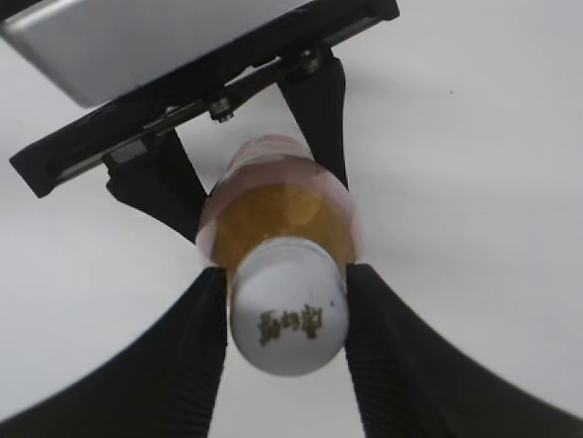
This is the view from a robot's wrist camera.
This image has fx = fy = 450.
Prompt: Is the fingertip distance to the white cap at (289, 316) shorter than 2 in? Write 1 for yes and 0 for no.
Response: 1

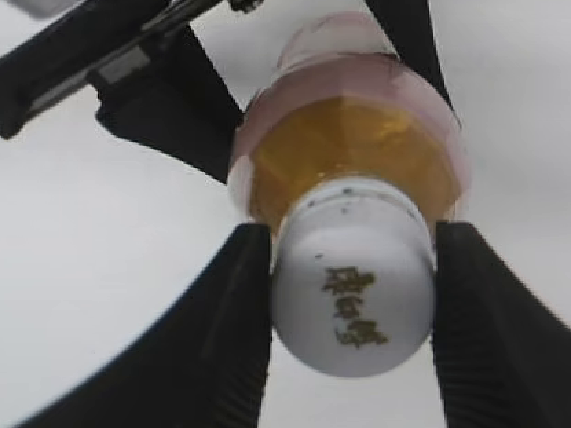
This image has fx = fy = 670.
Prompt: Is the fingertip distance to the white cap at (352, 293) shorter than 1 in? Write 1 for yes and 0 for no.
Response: 1

